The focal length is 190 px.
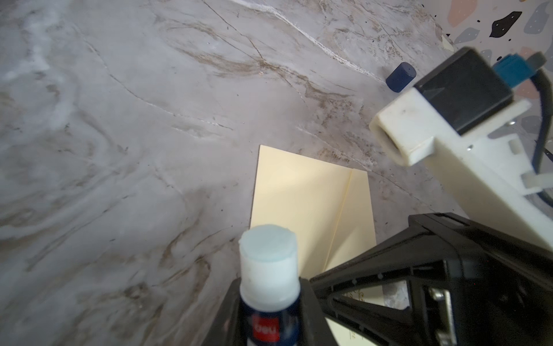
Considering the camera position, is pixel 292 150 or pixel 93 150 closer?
pixel 93 150

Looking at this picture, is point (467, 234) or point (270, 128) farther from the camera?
point (270, 128)

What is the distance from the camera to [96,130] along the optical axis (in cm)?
13.4

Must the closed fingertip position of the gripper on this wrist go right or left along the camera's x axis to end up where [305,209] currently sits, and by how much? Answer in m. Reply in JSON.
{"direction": "right", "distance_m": 0.028}

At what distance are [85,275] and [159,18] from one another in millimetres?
214

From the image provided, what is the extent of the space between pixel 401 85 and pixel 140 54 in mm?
301

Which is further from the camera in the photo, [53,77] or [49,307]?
[53,77]

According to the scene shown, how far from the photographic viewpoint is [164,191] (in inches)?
5.22

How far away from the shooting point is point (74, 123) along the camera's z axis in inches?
5.18

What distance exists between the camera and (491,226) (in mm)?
101

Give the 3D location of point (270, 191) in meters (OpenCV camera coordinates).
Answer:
(-0.002, 0.007, 0.156)

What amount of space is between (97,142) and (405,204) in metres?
0.264

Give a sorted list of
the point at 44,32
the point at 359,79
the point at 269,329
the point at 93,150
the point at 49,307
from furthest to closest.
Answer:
the point at 359,79 > the point at 44,32 > the point at 93,150 > the point at 49,307 > the point at 269,329

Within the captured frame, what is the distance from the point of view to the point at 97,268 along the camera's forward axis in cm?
10.8

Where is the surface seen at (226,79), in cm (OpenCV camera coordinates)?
(-4.5, -9.2, 18.5)

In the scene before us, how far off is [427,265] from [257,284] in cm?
8.3

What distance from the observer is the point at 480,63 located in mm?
84

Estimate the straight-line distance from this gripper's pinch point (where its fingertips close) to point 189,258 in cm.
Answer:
5.9

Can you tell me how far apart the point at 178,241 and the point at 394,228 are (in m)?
0.181

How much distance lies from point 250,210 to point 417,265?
0.103 meters

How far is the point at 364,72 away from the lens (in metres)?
0.261

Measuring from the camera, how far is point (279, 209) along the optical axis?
0.498 feet

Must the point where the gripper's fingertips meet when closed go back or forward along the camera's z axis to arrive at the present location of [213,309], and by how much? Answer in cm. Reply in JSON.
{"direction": "forward", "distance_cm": 2.2}

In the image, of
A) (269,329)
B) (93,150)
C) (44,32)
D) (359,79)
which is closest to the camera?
(269,329)

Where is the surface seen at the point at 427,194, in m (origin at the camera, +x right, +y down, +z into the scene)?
(0.168, 0.012, 0.209)

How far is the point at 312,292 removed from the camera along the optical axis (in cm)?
8.3

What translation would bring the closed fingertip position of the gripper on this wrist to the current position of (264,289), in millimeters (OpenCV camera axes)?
(-2, -15, -24)
